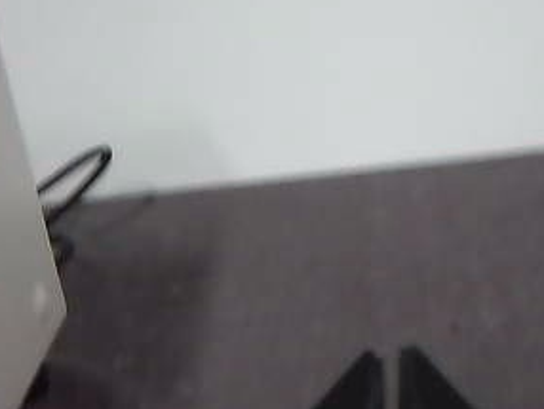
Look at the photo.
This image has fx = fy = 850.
[request] Give the depth of the surface at [170, 158] relative to the camera. [inches]
[reply] ~29.1 inches
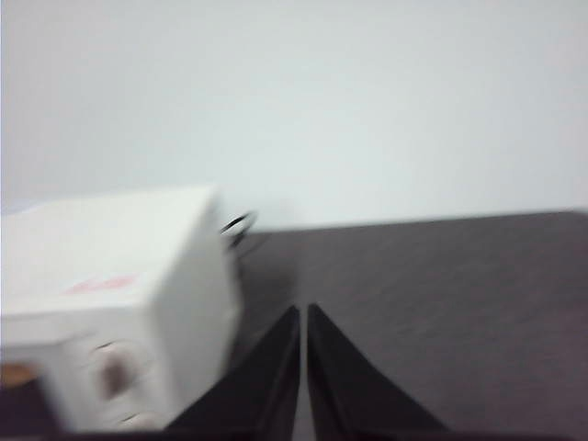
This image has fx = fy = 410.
[request] Give the depth of the surface at [565, 138] relative to the camera. [inches]
[reply] ~26.4 inches
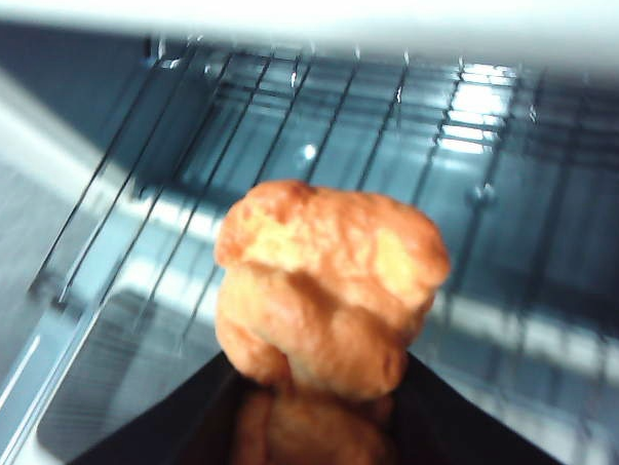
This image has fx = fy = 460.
[request] Give the depth of the surface at [525, 344] relative to the camera. [inches]
[reply] ~8.1 inches
